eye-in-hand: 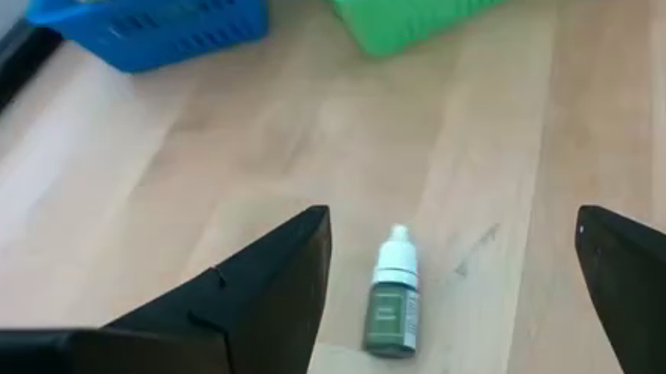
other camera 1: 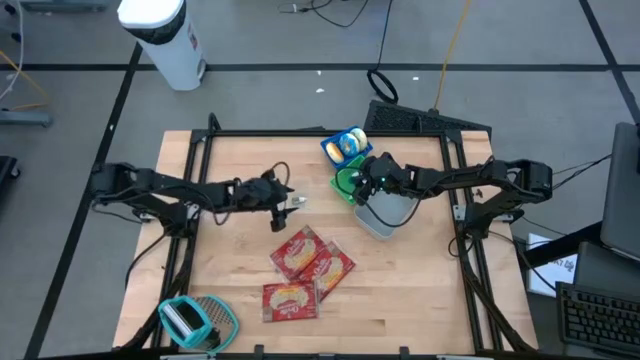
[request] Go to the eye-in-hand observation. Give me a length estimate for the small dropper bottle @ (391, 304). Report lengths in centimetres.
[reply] Roughly 5.1 cm
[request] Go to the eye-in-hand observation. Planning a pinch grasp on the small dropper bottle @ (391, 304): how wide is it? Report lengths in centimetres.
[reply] Roughly 1.9 cm
